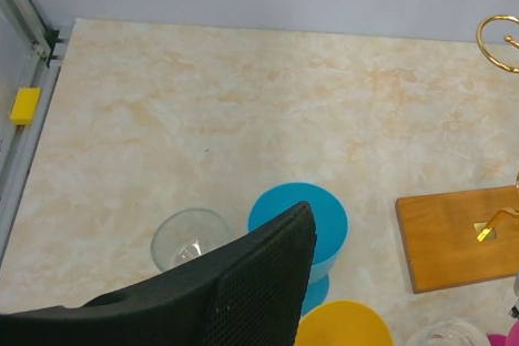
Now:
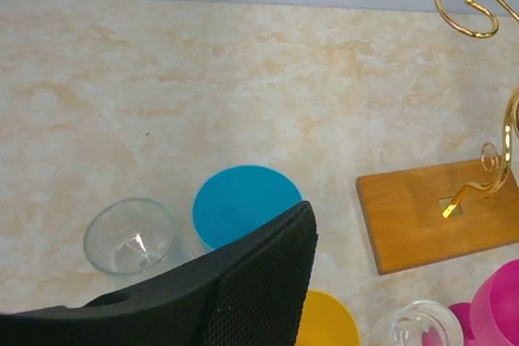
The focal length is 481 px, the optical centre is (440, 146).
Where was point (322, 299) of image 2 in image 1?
[356, 313]
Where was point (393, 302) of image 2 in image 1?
[426, 320]
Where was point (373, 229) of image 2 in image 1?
[409, 248]
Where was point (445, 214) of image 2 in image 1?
[479, 238]
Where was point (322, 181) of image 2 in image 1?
[363, 200]
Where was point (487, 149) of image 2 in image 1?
out of view
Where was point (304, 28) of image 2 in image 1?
[352, 55]
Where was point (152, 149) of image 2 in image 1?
[210, 164]
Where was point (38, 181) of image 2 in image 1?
[111, 189]
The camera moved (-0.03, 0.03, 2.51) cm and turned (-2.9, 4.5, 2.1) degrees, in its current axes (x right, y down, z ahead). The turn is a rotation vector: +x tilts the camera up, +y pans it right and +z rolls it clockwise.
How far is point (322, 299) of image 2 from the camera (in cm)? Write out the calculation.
Same point in image 1: (356, 313)
Lens distortion: small
Corrected for the turn = (356, 313) rotated by (2.9, -4.5, -2.1) degrees = (324, 292)
Parallax in y = 292 - 299 = -7 px, too small to triangulate
Depth ≈ 36.3 cm
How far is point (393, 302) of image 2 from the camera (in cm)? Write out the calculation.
Same point in image 1: (426, 320)
Lens distortion: small
Corrected for the turn = (426, 320) rotated by (2.9, -4.5, -2.1) degrees = (394, 295)
Parallax in y = 295 - 302 = -7 px, too small to triangulate
Depth ≈ 54.3 cm
